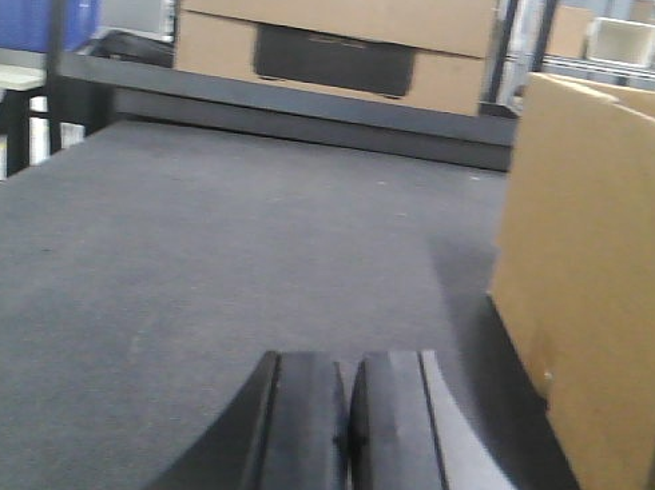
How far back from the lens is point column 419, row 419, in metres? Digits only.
0.087
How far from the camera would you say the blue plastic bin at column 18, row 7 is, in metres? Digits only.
1.452
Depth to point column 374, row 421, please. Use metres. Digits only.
0.087
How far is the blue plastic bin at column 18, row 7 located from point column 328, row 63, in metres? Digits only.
0.816
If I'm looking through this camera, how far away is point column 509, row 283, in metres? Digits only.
0.516
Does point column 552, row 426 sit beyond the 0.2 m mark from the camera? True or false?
True
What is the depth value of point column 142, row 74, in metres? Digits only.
1.019
